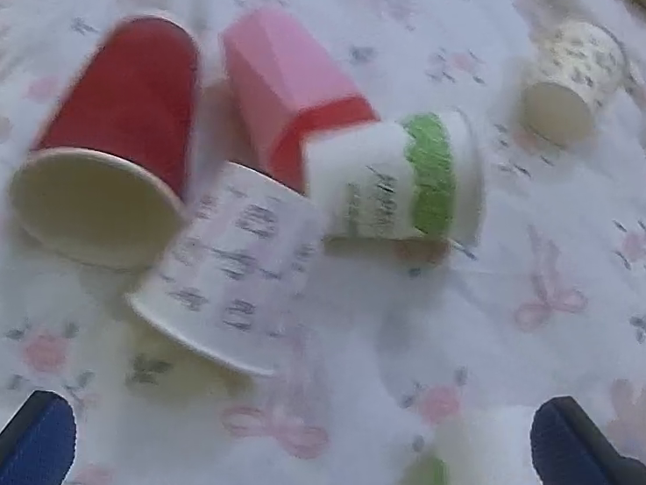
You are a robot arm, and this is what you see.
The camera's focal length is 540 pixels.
Input: Which way in the image would the red cup at (101, 186) need to slide to cover the white paper cup at (222, 288), left or right?
Output: Right
Input: Which direction should a lid resting on the white paper cup at (222, 288) be shifted in the image to cover the red cup at (101, 186) instead, left or right?
Output: Left
